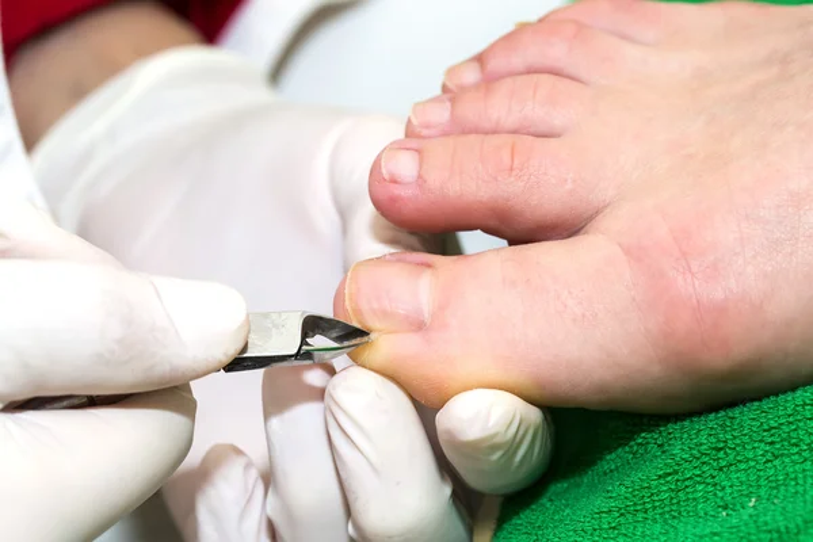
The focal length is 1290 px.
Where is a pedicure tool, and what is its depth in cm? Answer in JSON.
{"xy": [256, 352], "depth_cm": 25.5}
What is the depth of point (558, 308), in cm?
26.7
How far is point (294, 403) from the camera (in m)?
0.27
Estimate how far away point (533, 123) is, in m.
0.30
